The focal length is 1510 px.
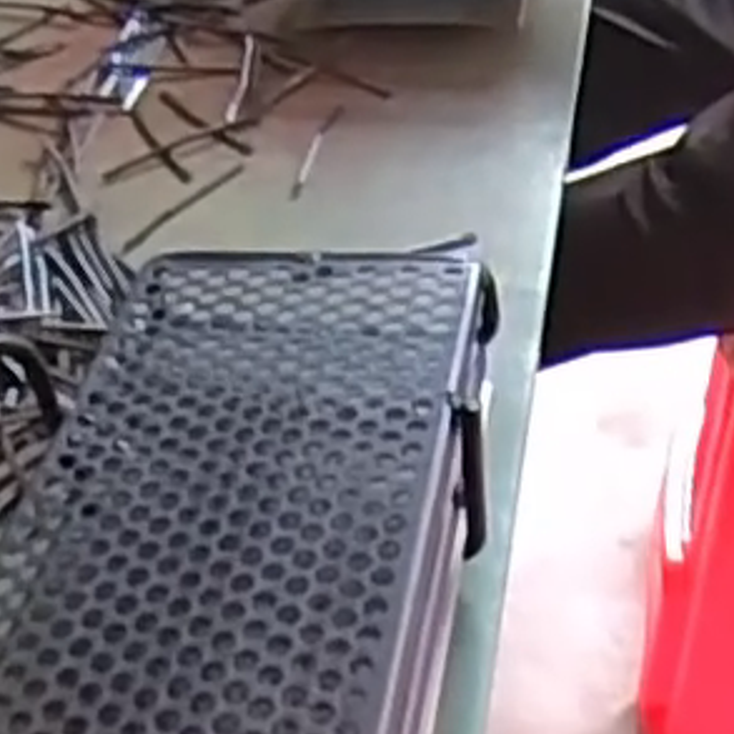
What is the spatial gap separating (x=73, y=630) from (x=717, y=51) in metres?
0.875

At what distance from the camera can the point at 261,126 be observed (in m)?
0.881

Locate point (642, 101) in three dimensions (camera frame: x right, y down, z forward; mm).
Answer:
(222, -214, 1218)

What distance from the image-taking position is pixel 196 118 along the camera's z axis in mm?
889

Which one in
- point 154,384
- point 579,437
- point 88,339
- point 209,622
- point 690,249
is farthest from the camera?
point 579,437

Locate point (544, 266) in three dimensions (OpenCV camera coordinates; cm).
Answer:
(8.8, -5.0, 75.6)

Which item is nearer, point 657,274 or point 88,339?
point 88,339

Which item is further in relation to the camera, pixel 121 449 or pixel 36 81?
pixel 36 81

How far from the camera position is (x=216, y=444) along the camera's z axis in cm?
53.4

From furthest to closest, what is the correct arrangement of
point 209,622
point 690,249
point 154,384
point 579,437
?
1. point 579,437
2. point 690,249
3. point 154,384
4. point 209,622

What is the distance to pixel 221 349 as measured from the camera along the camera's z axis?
0.576m

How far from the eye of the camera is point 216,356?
57.1 cm

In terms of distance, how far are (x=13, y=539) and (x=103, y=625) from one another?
0.056 metres

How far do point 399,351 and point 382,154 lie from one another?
0.969ft

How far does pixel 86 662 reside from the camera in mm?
459

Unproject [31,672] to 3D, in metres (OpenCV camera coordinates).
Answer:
(-0.100, 0.091, 0.454)

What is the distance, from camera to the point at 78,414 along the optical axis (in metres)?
0.557

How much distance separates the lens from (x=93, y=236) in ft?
2.583

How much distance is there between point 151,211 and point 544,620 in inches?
26.33

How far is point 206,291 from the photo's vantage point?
61.3cm

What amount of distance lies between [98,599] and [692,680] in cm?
76.6

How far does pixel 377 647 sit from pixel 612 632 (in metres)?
0.928

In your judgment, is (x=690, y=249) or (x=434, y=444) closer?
(x=434, y=444)
